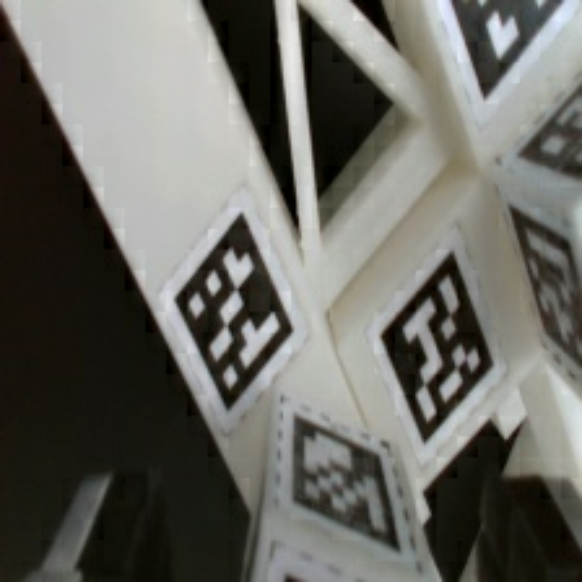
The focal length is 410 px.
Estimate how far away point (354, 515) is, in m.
0.076
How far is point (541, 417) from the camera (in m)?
0.120
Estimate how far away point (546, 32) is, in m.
0.088
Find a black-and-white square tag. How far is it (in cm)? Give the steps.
Pixel: (232, 310)
Edges: (180, 335), (290, 287)
Size in the image = sqrt((290 - 180)^2 + (335 - 287)^2) = 120 px
Actual size: about 2.7 cm
Depth = focal length * actual size / size in the image = 410 * 2.7 / 120 = 9.2 cm
